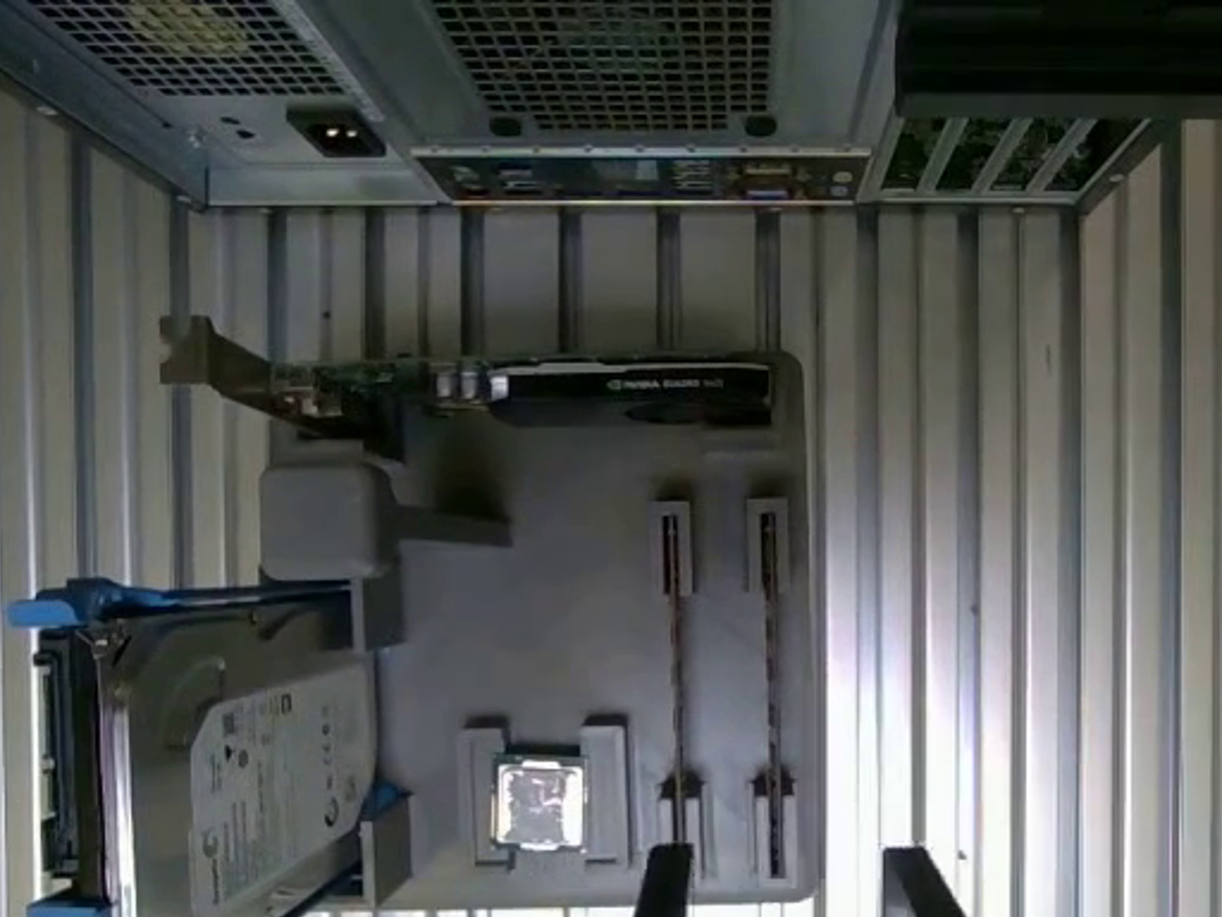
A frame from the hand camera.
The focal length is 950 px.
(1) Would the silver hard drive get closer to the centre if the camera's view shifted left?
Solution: Yes
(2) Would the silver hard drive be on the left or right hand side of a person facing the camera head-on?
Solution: Right
